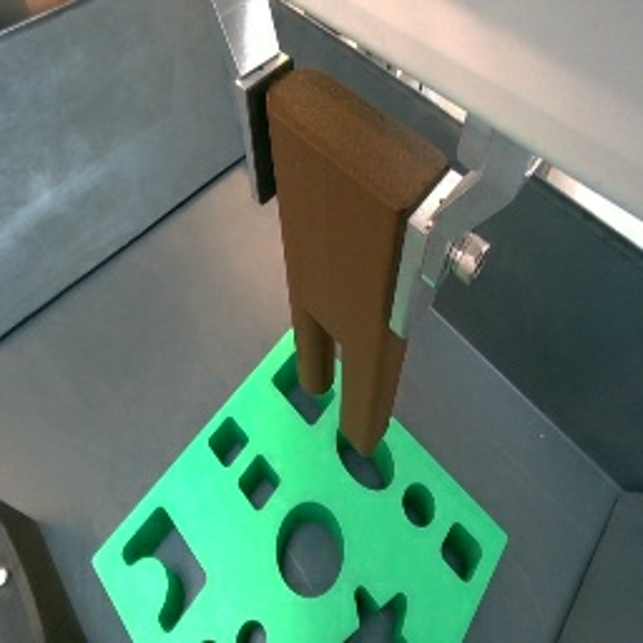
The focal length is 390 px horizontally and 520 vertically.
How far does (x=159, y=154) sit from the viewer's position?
51.0 centimetres

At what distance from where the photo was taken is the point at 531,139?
0.07 meters

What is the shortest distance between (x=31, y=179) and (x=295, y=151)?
0.45 meters

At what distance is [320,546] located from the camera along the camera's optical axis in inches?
13.71

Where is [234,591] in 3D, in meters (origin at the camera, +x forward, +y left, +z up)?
(0.291, 0.059, -0.152)

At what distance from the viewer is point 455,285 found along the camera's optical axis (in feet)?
1.40

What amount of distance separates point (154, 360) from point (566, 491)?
43.0 centimetres

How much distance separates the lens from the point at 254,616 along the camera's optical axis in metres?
0.28

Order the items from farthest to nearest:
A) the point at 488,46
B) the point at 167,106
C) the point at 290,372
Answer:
the point at 167,106 > the point at 290,372 > the point at 488,46

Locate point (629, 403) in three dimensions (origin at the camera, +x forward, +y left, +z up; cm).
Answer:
(33.6, -27.3, -5.3)

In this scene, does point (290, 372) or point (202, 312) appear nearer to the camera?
point (290, 372)

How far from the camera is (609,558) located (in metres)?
0.34

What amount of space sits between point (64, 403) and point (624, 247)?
1.696ft

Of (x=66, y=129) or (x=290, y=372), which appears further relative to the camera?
(x=66, y=129)

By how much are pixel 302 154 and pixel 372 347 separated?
58 millimetres

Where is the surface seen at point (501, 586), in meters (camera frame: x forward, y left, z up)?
(0.339, -0.163, -0.174)

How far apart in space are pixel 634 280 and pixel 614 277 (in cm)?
1.3

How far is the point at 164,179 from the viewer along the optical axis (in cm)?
51.3

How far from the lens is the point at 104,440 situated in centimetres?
38.7

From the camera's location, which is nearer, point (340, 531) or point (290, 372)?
point (340, 531)

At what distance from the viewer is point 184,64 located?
20.24 inches

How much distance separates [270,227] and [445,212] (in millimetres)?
428

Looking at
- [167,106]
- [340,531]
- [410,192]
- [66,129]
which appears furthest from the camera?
[167,106]
